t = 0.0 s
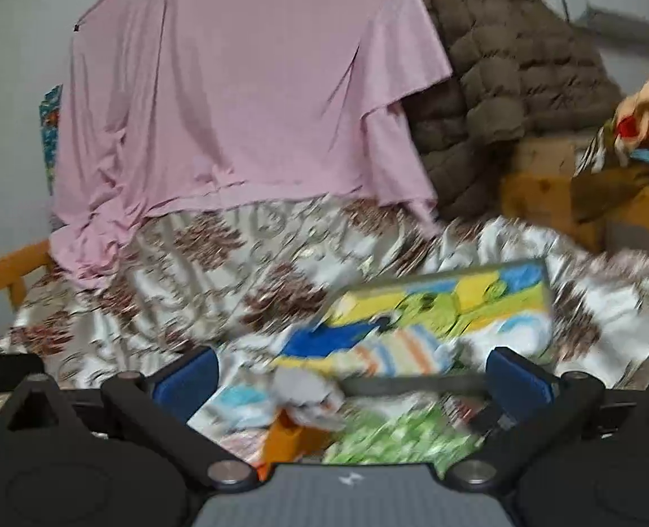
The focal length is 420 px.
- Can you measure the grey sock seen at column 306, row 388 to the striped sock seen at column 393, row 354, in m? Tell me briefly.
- About 0.142 m.
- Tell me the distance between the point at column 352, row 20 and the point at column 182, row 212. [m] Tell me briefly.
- Estimated: 0.784 m.
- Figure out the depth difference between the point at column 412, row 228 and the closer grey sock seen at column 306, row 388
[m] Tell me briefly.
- 0.511 m farther.
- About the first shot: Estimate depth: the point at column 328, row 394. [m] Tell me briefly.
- Looks like 0.389 m.
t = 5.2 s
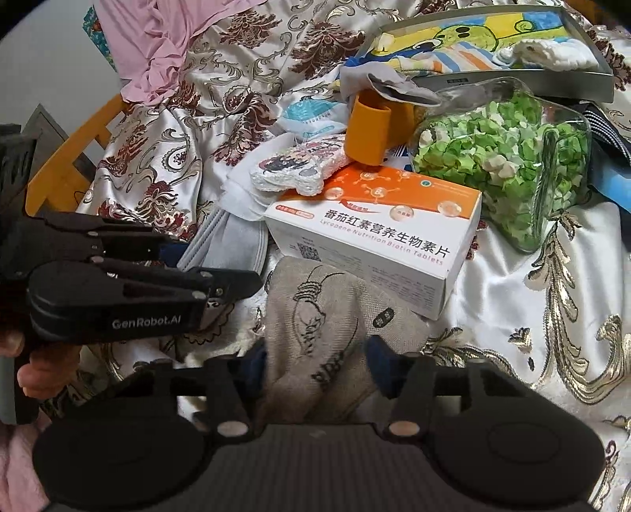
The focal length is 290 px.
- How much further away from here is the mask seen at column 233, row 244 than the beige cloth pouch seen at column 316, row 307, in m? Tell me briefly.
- Estimated 0.050 m.
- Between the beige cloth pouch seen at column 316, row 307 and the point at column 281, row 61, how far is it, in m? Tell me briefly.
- Around 0.537 m.
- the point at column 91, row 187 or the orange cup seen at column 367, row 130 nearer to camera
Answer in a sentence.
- The closer one is the orange cup seen at column 367, row 130.
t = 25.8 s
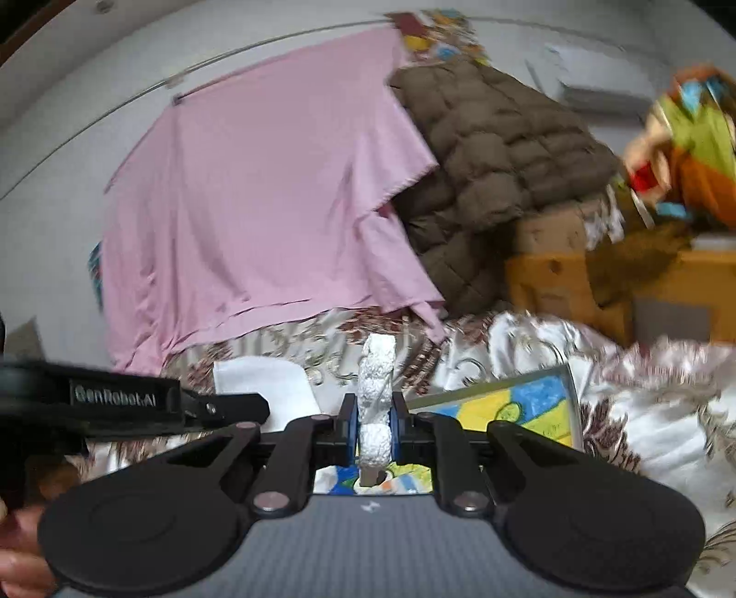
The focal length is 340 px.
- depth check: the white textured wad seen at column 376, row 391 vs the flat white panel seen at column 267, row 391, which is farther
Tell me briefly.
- The flat white panel.
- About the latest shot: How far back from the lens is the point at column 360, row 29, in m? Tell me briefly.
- Somewhere near 1.006 m.
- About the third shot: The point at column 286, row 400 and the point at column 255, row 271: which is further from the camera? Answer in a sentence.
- The point at column 255, row 271 sits farther back.
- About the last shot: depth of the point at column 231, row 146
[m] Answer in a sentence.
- Its depth is about 0.980 m.
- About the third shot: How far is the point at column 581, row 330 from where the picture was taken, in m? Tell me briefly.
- Close to 0.394 m.
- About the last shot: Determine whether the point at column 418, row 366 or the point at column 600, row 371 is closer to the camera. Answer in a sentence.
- The point at column 600, row 371 is nearer the lens.
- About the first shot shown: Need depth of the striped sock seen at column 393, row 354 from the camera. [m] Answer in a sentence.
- It's roughly 0.481 m from the lens.
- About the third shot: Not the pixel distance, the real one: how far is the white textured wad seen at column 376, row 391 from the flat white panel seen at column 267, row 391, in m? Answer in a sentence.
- My estimate is 0.091 m.
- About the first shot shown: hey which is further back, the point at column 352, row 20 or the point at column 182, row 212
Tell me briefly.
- Looks like the point at column 352, row 20.
